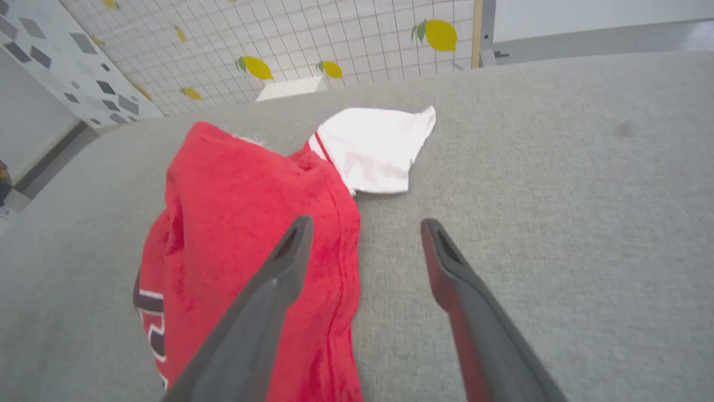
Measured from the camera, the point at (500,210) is 0.204 meters away.
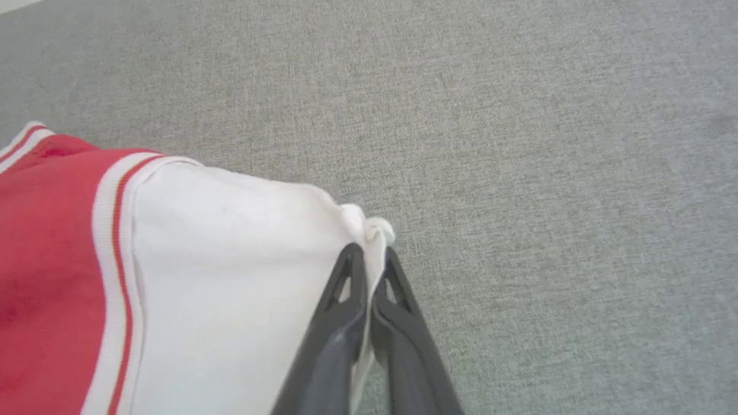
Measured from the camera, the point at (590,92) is 0.162 meters away.
